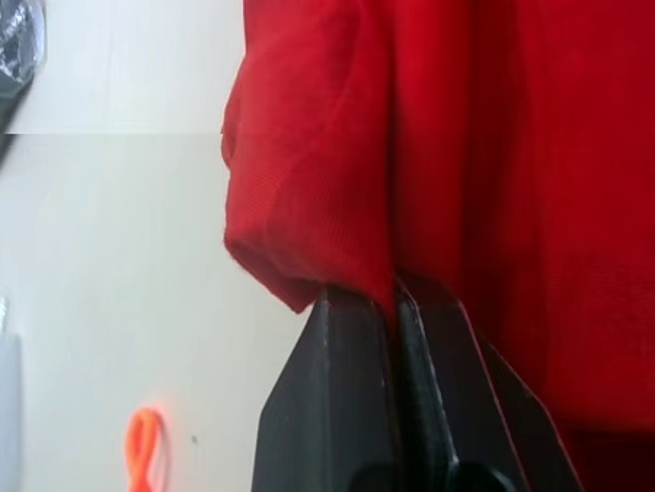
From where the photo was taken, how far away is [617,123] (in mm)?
89

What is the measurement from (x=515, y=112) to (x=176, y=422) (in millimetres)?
185

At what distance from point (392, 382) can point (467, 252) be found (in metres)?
0.041

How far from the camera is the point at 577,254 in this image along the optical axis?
0.086 meters

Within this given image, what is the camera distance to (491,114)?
103 millimetres

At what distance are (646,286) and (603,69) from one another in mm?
38

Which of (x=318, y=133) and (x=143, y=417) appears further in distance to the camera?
(x=143, y=417)

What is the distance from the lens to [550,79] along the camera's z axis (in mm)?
99

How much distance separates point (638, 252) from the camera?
0.081m

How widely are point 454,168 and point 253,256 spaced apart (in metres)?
0.037

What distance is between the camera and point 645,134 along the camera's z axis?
0.086 meters

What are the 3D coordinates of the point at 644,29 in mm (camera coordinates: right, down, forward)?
(50, -34, 91)

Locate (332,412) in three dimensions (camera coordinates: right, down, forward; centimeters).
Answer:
(0.1, 1.7, 6.0)

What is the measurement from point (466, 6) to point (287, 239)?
5.3 cm

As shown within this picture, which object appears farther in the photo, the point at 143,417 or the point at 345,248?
the point at 143,417

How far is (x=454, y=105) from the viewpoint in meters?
0.093

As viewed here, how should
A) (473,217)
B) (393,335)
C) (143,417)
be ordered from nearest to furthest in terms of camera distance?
(393,335), (473,217), (143,417)

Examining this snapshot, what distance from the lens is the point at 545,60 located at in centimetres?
10.0

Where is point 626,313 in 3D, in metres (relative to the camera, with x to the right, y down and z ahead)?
(0.041, 0.009, 0.079)

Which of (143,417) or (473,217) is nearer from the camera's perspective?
(473,217)

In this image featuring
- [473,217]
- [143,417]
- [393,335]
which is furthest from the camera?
[143,417]

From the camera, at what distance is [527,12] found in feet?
0.340
